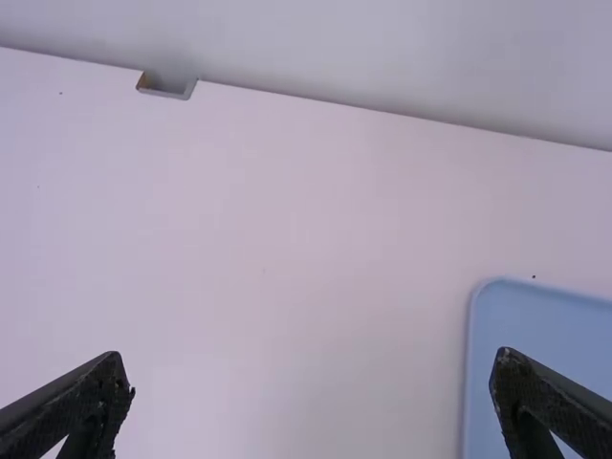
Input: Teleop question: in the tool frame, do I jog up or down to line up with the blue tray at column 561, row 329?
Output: down
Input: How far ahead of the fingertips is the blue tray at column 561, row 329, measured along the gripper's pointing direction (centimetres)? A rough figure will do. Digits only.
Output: 19
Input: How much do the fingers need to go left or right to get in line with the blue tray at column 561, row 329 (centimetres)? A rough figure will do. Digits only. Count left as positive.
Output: -22
